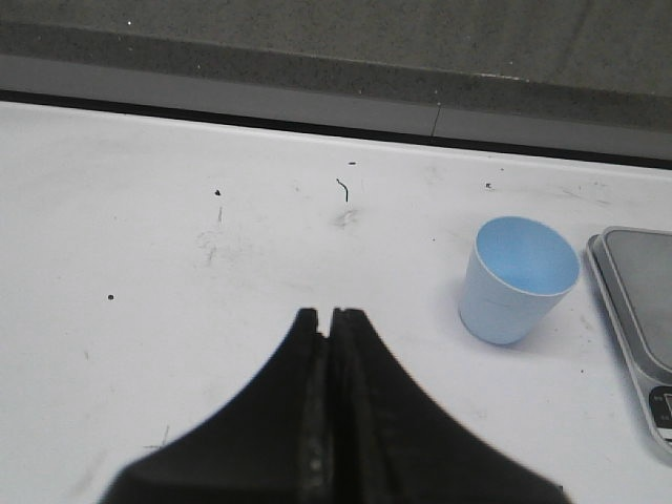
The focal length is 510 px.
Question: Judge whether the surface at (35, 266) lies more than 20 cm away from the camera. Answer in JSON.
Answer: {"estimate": true}

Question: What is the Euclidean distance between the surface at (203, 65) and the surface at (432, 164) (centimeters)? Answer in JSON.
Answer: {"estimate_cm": 26.3}

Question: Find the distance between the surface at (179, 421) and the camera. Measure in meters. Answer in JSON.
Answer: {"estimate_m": 0.350}

